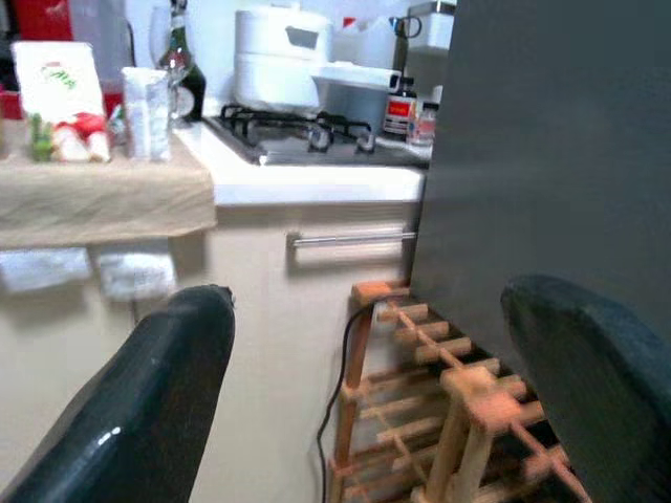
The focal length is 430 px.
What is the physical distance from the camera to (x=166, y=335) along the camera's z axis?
0.069m

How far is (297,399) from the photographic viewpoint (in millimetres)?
652

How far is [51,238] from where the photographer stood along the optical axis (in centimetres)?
41.1

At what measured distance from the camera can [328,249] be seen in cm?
57.1

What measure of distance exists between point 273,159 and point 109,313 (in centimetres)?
26.6

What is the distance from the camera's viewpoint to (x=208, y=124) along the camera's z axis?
29.92 inches

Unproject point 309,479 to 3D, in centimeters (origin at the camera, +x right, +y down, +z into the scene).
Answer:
(-5.6, 38.9, 74.3)

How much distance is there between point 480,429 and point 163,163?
42.0cm

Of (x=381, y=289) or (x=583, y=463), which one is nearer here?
(x=583, y=463)

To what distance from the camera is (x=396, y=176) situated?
56.1 centimetres

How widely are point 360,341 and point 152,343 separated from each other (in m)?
0.570

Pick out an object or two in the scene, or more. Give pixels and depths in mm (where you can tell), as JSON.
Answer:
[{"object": "slim metal bar handle", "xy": [352, 238], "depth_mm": 566}, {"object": "dark glass bottle", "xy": [180, 63]}, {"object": "white lidded pot", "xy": [283, 69], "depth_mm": 754}, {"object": "gas hob", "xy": [295, 131]}]

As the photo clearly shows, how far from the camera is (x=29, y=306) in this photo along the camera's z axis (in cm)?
45.1

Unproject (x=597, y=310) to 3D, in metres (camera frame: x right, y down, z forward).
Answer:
(0.044, 0.009, 0.073)

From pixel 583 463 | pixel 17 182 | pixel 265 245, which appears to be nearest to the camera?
pixel 583 463

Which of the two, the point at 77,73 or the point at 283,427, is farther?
the point at 283,427

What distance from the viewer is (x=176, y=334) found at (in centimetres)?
7.0

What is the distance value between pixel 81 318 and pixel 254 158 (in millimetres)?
272
